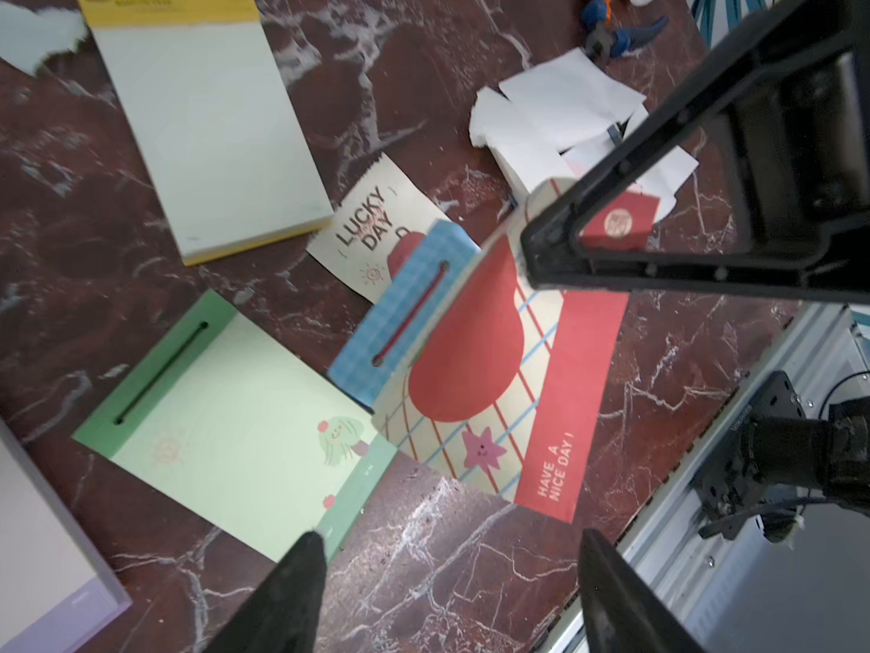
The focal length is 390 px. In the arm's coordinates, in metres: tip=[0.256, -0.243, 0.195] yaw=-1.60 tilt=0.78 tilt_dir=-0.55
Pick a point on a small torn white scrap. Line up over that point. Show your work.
Small torn white scrap: at (23, 35)
Where the gripper would land: (332, 459)
Error right in the image ≈ -0.174 m
Error up in the image ≈ 0.218 m
Image right, in the arm's axes = (cos(yaw), sin(yaw)) = (cos(-1.60), sin(-1.60)) = (-0.029, -1.000)
Image up, in the arm's axes = (-sin(yaw), cos(yaw)) = (1.000, -0.029)
Move = error right × image right + error up × image up = -0.174 × (-0.029, -1.000) + 0.218 × (1.000, -0.029) = (0.223, 0.168) m
Target = tip + move = (0.256, -0.243) + (0.223, 0.168) = (0.479, -0.075) m
Distance to move = √(0.223² + 0.168²) = 0.279 m
Already lined up (within 0.02 m)? 0.279 ≥ 0.02, so no
